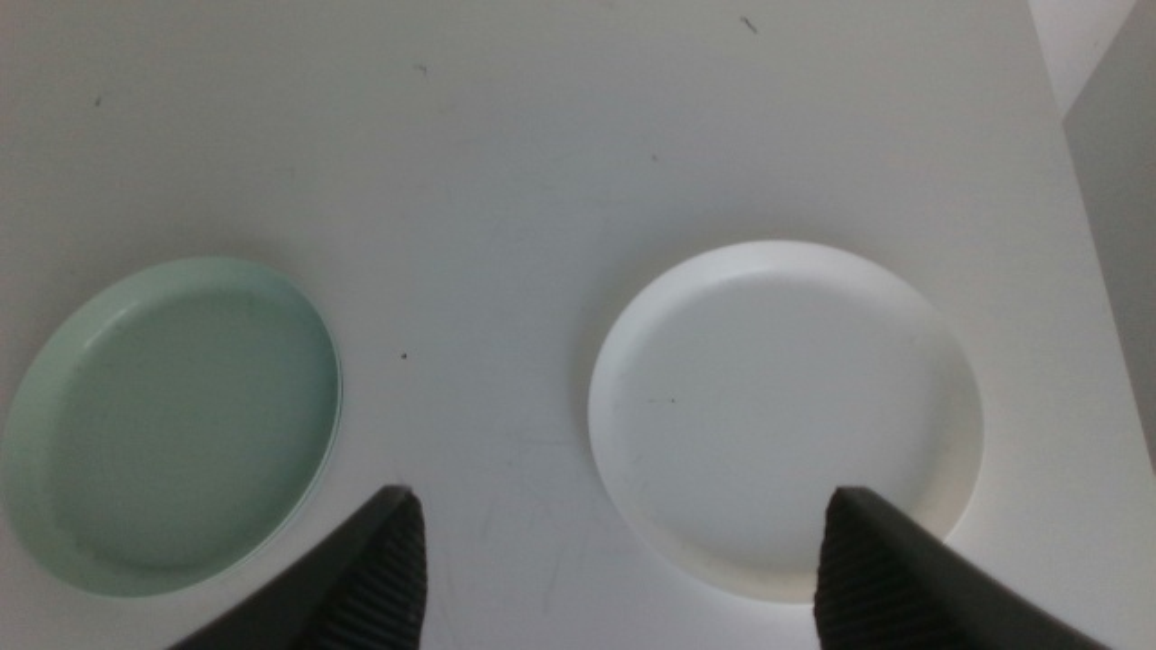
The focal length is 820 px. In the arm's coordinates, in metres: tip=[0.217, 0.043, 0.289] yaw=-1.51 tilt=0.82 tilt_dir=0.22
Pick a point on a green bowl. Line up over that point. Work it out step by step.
Green bowl: pixel (172, 425)
Spot straight below the gripper: below the image
Offset right in the image ≈ -0.279 m
Offset up in the image ≈ 0.122 m
Image right, in the arm's axes = (cos(yaw), sin(yaw)) = (cos(-1.51), sin(-1.51)) = (0.061, -0.998)
Image up, in the arm's axes = (-sin(yaw), cos(yaw)) = (0.998, 0.061)
Move = offset right × image right + offset up × image up = -0.279 × (0.061, -0.998) + 0.122 × (0.998, 0.061) = (0.105, 0.286) m
New position = tip + move = (0.217, 0.043) + (0.105, 0.286) = (0.322, 0.329) m
Distance to move = √(0.105² + 0.286²) = 0.305 m
Lined up before the move (within 0.02 m)? 0.305 ≥ 0.02, so no
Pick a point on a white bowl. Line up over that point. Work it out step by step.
White bowl: pixel (788, 416)
Spot straight below the gripper: below the image
Offset right in the image ≈ 0.053 m
Offset up in the image ≈ 0.115 m
Image right, in the arm's axes = (cos(yaw), sin(yaw)) = (cos(-1.51), sin(-1.51)) = (0.061, -0.998)
Image up, in the arm's axes = (-sin(yaw), cos(yaw)) = (0.998, 0.061)
Move = offset right × image right + offset up × image up = 0.053 × (0.061, -0.998) + 0.115 × (0.998, 0.061) = (0.118, -0.046) m
New position = tip + move = (0.217, 0.043) + (0.118, -0.046) = (0.335, -0.003) m
Distance to move = √(0.118² + (-0.046)²) = 0.127 m
Lined up before the move (within 0.02 m)? 0.127 ≥ 0.02, so no
